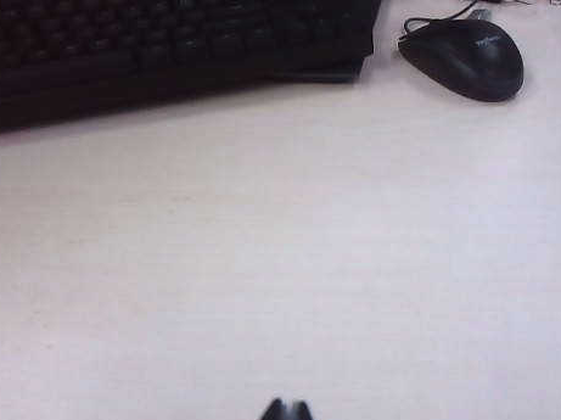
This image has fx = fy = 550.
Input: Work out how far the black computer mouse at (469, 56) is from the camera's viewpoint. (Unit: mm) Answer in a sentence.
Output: The distance from the camera to the black computer mouse at (469, 56) is 385 mm.
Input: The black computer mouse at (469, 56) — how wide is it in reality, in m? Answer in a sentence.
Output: The width of the black computer mouse at (469, 56) is 0.061 m.
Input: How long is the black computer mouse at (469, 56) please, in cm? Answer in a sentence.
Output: From one end to the other, the black computer mouse at (469, 56) is roughly 8.5 cm.
